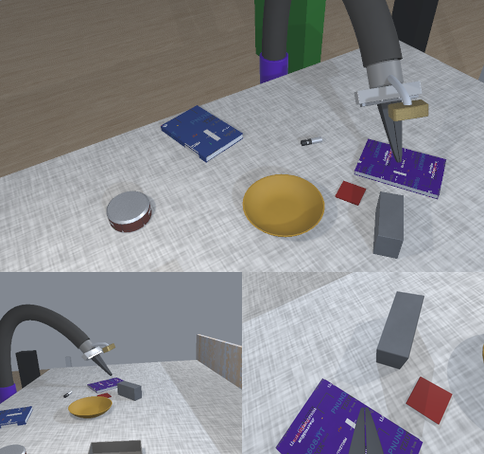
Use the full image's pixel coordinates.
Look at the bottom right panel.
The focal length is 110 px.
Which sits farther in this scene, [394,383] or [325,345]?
[325,345]

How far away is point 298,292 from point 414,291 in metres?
0.282

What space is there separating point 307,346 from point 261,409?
13.7cm

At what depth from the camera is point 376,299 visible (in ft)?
0.805

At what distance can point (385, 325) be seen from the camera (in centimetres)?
15.7

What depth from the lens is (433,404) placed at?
0.539ft

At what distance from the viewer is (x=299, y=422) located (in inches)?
6.65

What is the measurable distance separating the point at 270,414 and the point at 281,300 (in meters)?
0.263

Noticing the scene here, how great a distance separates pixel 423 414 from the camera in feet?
0.530

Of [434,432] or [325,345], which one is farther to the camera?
[325,345]

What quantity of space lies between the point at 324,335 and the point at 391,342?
14.8 centimetres

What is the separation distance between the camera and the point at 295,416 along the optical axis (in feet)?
0.604

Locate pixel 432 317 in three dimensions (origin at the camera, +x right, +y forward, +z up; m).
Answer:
(0.137, 0.216, 0.089)

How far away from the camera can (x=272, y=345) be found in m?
0.236

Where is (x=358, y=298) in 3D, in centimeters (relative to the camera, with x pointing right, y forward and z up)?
(-1.1, 25.2, 14.7)

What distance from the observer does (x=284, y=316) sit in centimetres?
25.9

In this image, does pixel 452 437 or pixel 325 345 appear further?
pixel 325 345
